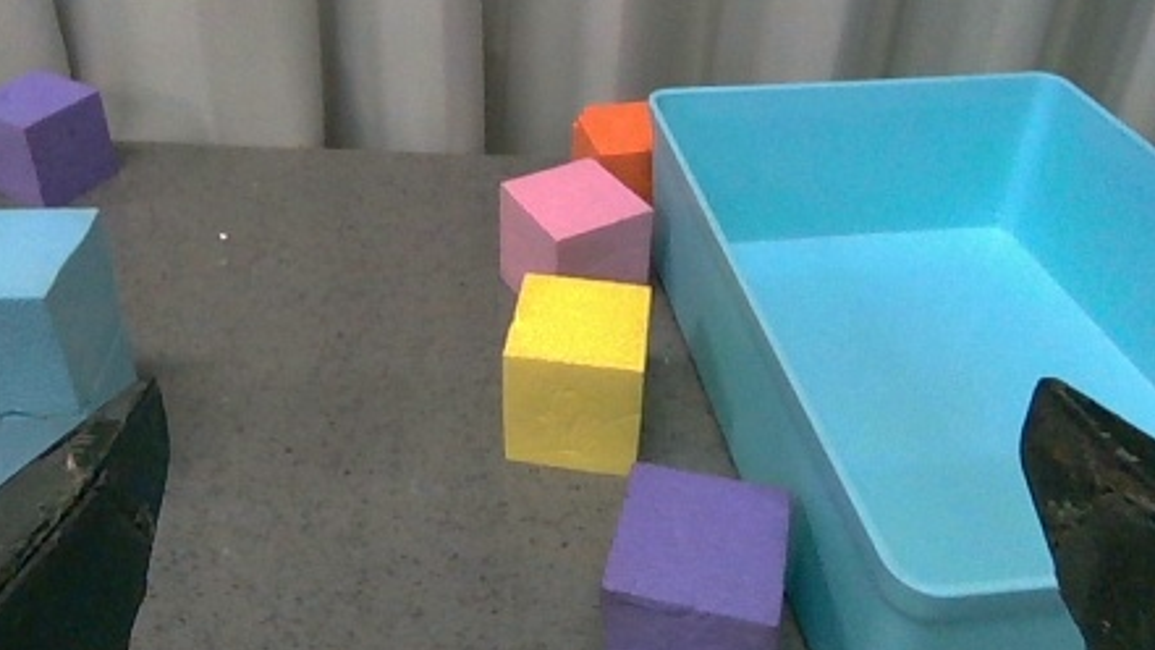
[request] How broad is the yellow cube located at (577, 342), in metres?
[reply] 0.06 m
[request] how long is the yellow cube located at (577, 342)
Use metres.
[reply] 0.08 m
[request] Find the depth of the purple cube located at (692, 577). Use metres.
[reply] 0.34 m
